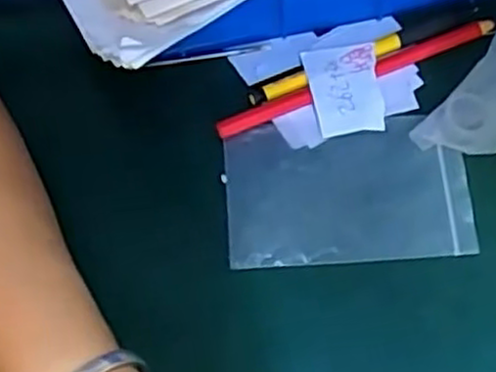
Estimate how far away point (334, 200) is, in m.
0.37
